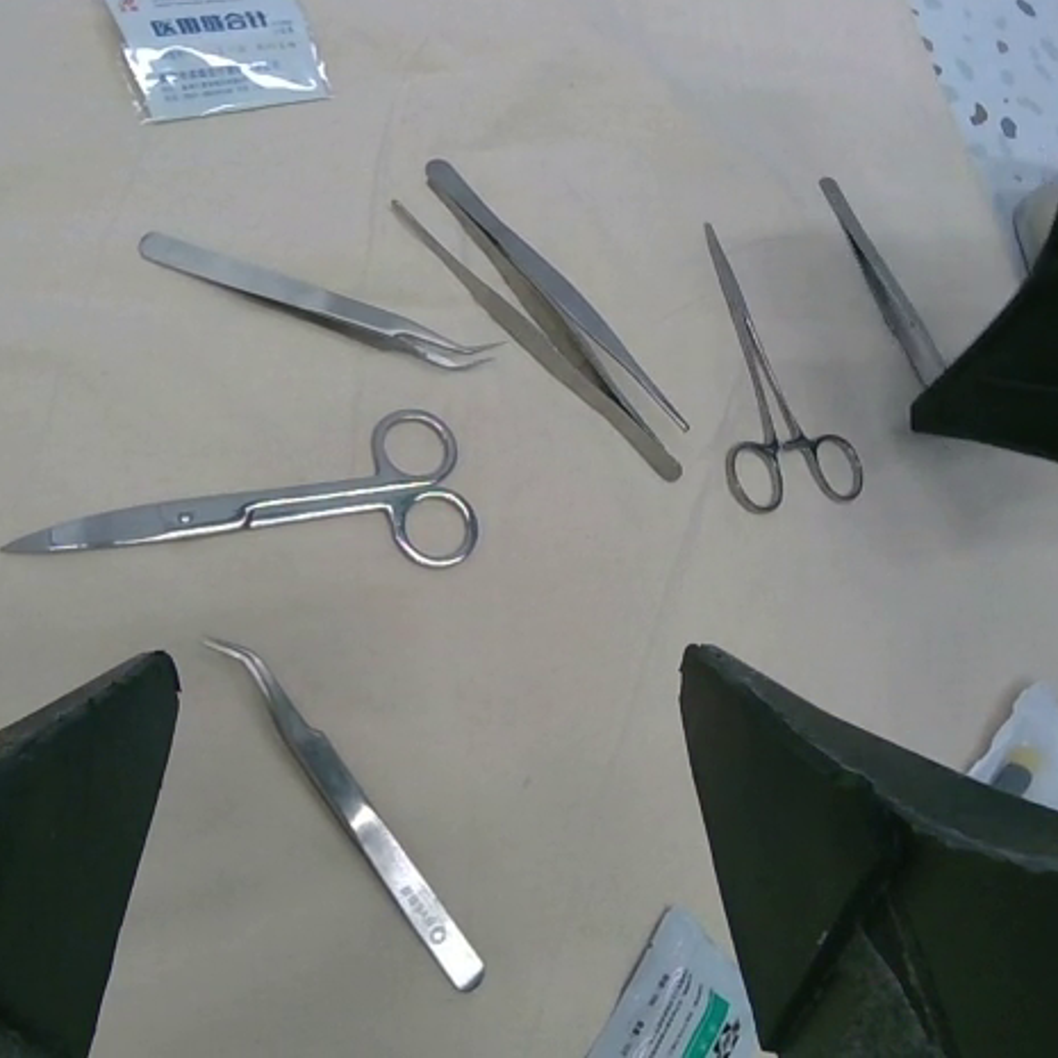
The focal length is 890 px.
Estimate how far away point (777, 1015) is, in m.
0.11
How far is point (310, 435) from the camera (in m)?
0.27
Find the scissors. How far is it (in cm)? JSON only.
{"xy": [390, 494], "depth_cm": 27.7}
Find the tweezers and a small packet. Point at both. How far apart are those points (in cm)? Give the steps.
Tweezers: pixel (360, 319), depth ≈ 28.7 cm
Small packet: pixel (208, 46), depth ≈ 29.6 cm
Difference in the image plane ≈ 10.8 cm
Depth difference = 29.6 − 28.7 = 0.9 cm
Straight-line distance = √(difference in the image plane² + depth difference²) = √(10.8² + 0.9²) = 10.8 cm
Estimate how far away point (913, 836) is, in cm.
7.4
